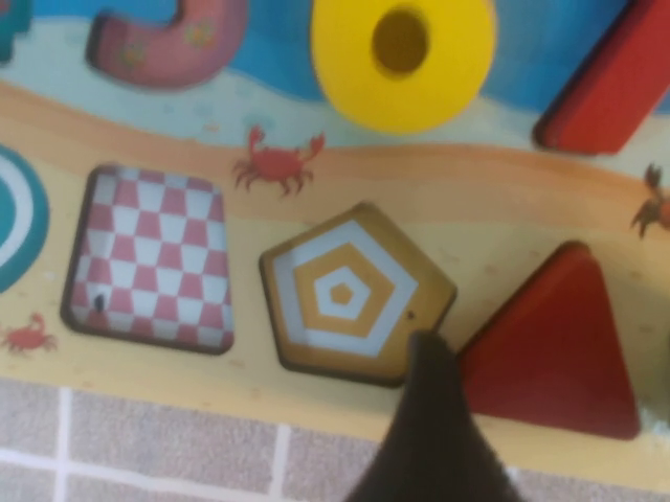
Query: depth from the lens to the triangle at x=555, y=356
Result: 11.8 centimeters
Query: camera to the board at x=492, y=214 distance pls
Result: 11.4 centimeters
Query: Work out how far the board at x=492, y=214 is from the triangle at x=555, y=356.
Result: 2.9 centimeters
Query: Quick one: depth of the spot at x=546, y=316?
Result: 11.6 centimeters
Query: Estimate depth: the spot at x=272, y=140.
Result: 11.5 centimeters
